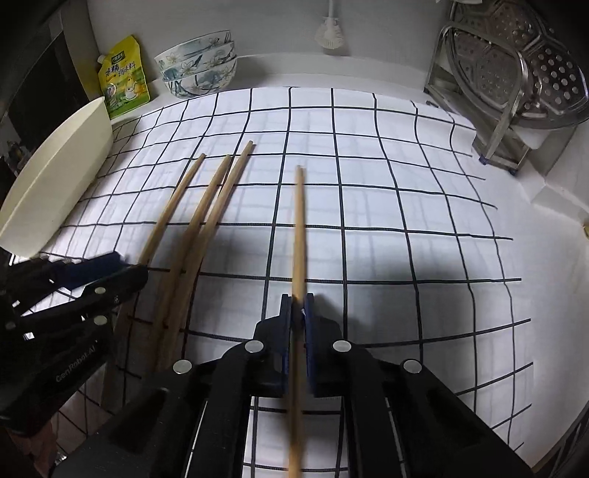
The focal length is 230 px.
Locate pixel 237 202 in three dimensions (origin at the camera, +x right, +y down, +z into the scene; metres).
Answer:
(-0.044, -0.037, 0.166)

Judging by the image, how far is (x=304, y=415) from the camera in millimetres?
99

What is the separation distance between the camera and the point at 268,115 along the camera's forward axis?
0.220m

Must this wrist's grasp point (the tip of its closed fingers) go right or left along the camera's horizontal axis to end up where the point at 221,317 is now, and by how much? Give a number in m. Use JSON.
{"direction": "left", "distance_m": 0.045}

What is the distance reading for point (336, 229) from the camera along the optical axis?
152 mm

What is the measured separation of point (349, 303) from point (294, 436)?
0.085m

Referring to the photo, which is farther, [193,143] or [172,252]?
[193,143]

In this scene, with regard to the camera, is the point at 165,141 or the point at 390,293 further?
the point at 165,141

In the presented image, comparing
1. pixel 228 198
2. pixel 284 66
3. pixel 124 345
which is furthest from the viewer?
pixel 284 66

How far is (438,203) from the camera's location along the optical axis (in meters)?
0.160

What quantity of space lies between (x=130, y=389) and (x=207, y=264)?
0.108 meters

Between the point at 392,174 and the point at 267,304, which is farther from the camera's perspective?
the point at 392,174

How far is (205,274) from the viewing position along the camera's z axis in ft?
0.455

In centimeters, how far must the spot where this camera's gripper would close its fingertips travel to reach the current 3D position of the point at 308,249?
4.1

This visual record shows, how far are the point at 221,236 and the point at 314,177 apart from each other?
8.6cm

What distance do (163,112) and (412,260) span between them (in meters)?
0.348

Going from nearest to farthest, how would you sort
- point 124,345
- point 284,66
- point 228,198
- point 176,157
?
point 124,345 → point 228,198 → point 176,157 → point 284,66

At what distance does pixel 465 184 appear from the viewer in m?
0.172

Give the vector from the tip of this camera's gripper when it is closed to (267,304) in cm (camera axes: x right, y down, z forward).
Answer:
(-1.8, -0.5, 0.1)

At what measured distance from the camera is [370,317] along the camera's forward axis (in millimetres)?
124

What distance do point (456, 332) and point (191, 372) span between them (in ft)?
0.488

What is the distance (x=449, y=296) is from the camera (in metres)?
0.125

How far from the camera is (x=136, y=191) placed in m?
0.180

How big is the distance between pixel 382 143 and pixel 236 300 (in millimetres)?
198

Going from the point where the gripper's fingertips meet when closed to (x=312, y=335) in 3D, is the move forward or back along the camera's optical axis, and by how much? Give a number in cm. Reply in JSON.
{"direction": "back", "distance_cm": 4.2}

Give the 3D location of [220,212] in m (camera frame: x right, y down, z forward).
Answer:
(-0.056, -0.029, 0.162)

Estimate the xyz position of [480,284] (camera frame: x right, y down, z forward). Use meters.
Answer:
(0.137, 0.025, 0.126)
